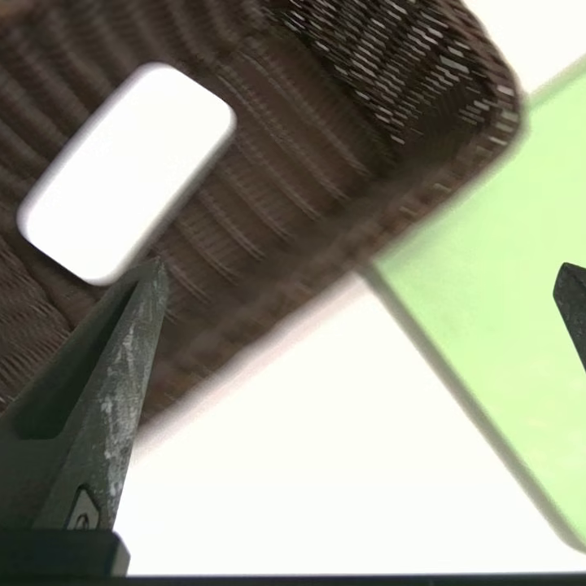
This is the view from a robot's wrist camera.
If someone looks at a mirrored copy of this photo, which side, right or left, should they search for the white flat box at pixel (124, 172)? Answer: right
To centre the white flat box at pixel (124, 172) by trimming the frame, which side should I trim, right or left? Answer: right
